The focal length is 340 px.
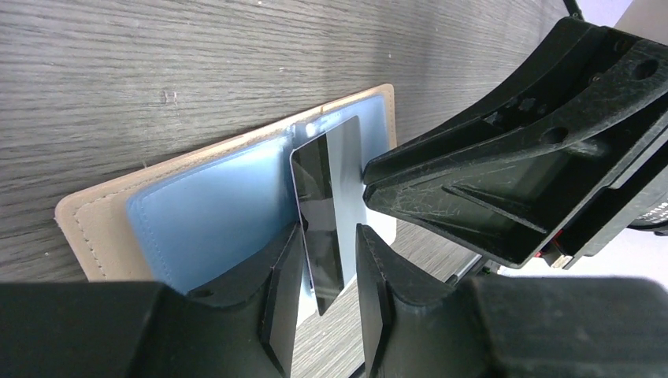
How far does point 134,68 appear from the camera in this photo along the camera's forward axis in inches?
3.66

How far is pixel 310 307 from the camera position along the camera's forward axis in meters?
0.175

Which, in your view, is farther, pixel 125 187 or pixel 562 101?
pixel 562 101

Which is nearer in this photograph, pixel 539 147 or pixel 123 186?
pixel 123 186

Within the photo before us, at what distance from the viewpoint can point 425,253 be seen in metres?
0.297

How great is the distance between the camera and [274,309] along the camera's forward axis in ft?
0.253

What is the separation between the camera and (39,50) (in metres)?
0.078

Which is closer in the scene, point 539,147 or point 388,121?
point 539,147

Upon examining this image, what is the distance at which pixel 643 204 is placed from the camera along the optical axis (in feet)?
0.446

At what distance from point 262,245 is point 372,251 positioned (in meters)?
0.050

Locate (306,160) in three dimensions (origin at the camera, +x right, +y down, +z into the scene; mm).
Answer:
(-12, -12, 142)

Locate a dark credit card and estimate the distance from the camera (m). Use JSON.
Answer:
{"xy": [319, 213], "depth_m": 0.155}

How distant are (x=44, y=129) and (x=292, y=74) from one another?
8.3cm

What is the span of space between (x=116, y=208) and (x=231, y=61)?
0.059 meters

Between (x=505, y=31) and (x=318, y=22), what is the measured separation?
0.252 metres

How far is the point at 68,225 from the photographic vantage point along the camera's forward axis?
3.37 inches

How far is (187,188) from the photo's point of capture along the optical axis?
10.7cm

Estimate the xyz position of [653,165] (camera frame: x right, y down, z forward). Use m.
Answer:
(0.122, -0.009, 0.129)
